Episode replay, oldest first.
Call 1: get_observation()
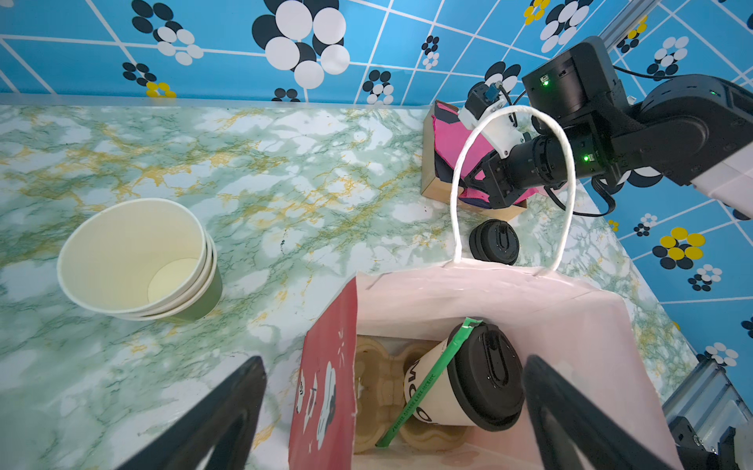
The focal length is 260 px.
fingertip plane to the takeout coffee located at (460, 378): 8.8 cm
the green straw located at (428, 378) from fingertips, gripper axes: right by 3.5 cm, then down by 14.7 cm, then forward by 9.4 cm
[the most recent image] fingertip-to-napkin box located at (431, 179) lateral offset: right by 7.6 cm
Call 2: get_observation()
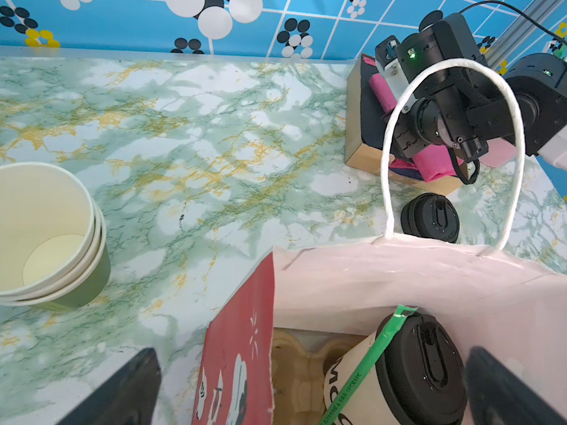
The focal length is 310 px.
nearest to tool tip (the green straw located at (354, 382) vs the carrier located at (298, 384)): the green straw
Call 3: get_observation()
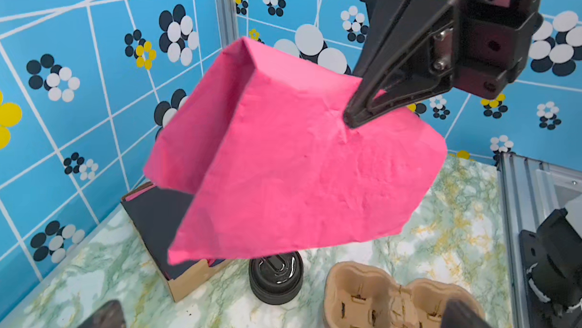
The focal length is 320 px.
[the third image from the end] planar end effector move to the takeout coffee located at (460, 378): right by 6.2 cm, then down by 13.9 cm
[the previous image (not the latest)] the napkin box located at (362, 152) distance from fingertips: 41.2 cm
